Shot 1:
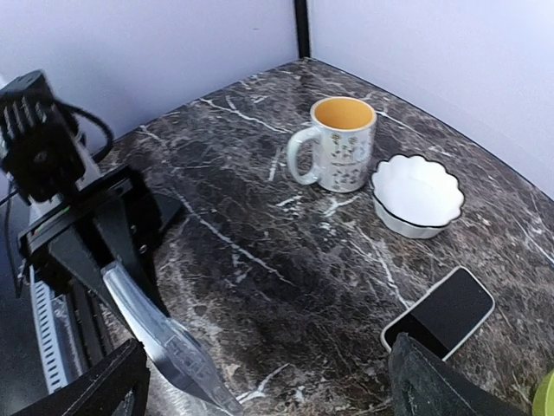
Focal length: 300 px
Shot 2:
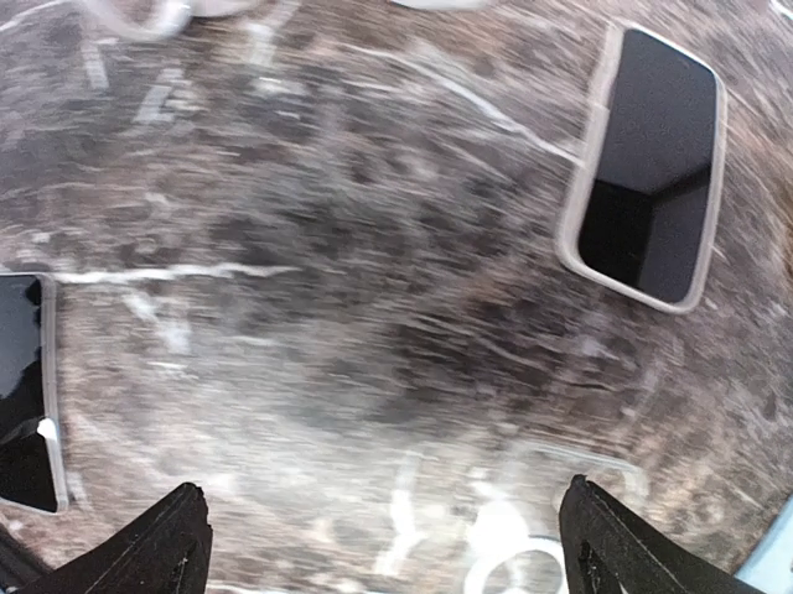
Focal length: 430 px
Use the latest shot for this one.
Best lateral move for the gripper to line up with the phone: right.
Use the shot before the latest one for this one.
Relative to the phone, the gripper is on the left.
